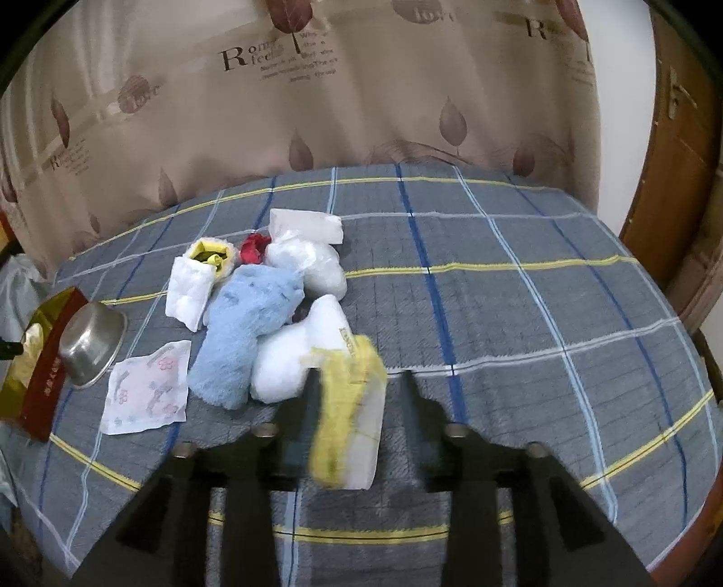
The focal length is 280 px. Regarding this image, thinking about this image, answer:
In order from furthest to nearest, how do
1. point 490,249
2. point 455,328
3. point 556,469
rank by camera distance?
point 490,249 → point 455,328 → point 556,469

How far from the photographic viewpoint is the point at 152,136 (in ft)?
1.09

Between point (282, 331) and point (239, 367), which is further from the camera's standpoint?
point (282, 331)

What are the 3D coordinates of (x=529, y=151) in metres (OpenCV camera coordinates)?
(0.323, -0.295, 0.402)

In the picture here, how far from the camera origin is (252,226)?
0.35 m

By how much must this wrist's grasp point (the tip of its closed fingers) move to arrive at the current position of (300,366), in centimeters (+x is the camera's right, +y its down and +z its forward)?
(-4.0, 0.3, 4.4)

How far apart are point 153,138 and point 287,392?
52.5cm

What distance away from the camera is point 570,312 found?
20.7 centimetres

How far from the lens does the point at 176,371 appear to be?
0.642ft

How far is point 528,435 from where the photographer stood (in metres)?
0.14

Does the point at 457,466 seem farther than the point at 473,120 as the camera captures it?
No

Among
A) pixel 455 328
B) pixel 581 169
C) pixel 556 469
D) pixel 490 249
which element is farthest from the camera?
pixel 581 169

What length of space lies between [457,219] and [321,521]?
0.34 meters

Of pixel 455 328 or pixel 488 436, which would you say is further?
pixel 455 328

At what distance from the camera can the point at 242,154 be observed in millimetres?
403

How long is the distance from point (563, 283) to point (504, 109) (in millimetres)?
343

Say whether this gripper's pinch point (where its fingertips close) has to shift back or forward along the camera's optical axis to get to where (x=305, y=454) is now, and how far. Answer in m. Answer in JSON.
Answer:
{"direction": "back", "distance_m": 0.060}

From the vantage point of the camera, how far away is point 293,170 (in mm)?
440

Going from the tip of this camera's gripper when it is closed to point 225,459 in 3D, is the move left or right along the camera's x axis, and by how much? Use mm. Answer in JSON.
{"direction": "left", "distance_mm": 39}

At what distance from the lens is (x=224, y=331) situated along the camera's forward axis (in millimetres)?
167

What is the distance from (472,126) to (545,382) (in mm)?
429

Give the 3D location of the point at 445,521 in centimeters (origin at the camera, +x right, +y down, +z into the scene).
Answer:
(4.7, 12.1, 11.7)

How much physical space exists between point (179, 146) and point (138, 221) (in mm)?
207

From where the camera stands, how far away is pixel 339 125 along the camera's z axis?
0.38 metres

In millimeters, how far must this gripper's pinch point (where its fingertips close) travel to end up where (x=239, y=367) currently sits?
83

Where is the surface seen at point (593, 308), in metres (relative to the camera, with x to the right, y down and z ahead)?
(0.230, 0.002, 0.205)

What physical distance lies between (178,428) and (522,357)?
267 mm
